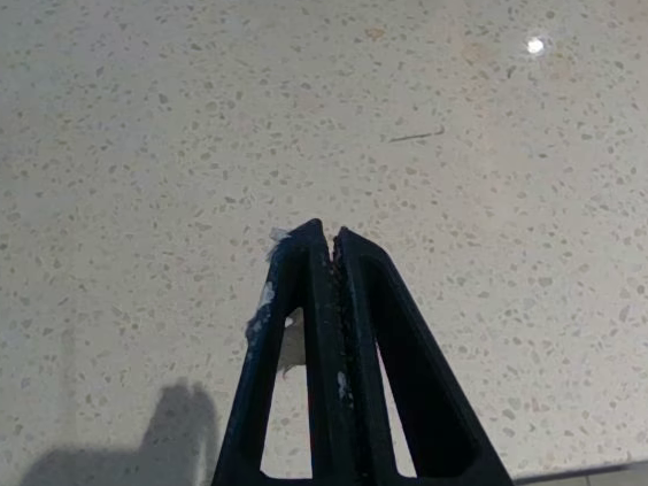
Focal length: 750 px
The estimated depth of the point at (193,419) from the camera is 11.1 inches.
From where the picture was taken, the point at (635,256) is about 12.8 inches away.
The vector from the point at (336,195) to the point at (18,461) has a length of 6.6 inches.
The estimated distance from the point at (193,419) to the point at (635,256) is 7.7 inches.
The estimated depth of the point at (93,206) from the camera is 12.4 inches.
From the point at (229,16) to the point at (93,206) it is 4.7 inches.
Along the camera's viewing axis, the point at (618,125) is 13.9 inches out.
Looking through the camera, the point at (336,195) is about 12.9 inches away.
